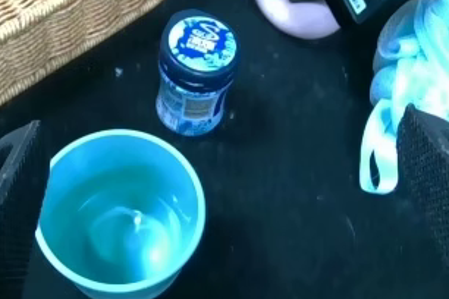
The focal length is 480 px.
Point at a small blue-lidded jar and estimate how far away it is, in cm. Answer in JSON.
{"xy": [198, 59], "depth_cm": 27.6}
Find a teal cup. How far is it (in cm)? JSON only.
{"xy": [123, 213], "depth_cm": 30.4}
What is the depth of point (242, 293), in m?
0.297
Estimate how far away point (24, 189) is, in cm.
10.4
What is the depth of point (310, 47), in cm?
38.4
